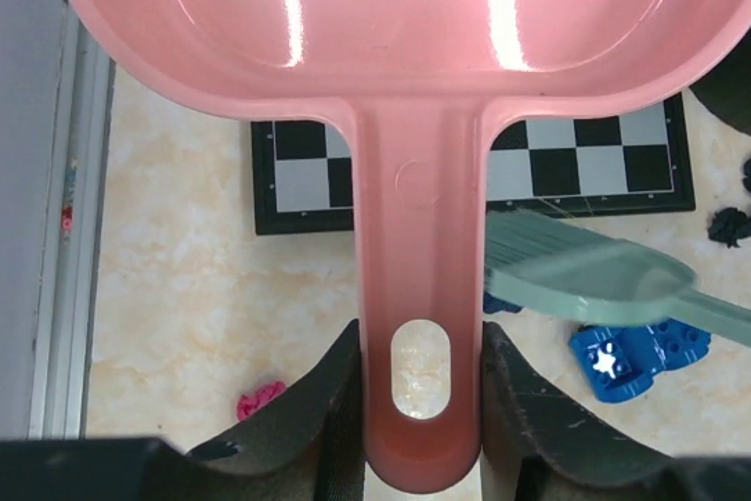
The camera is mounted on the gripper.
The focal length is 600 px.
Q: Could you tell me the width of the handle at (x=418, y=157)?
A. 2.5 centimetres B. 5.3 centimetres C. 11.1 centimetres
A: A. 2.5 centimetres
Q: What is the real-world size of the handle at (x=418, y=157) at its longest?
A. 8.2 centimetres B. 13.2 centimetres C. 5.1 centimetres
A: A. 8.2 centimetres
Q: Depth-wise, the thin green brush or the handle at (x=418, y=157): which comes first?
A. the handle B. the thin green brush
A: A. the handle
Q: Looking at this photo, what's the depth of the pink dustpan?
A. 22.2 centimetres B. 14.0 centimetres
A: B. 14.0 centimetres
